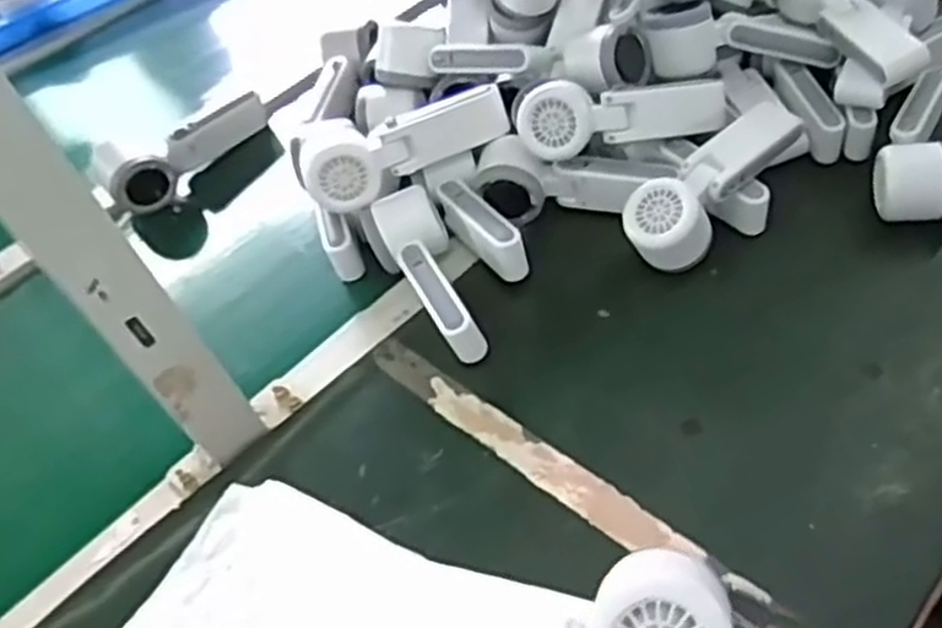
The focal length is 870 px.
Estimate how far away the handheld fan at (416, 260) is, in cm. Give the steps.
Edges: (393, 193), (477, 363)
True span ~ 14.4 cm
Span in the image = sqrt((477 - 393)**2 + (363 - 193)**2) = 190 px
Distance from the camera = focal length * true span / span in the image = 870 * 14.4 / 190 = 65.9 cm
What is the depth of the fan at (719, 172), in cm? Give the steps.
Edges: (776, 100), (646, 263)
True span ~ 16.3 cm
Span in the image = sqrt((776 - 646)**2 + (263 - 100)**2) = 208 px
Distance from the camera = focal length * true span / span in the image = 870 * 16.3 / 208 = 68.2 cm
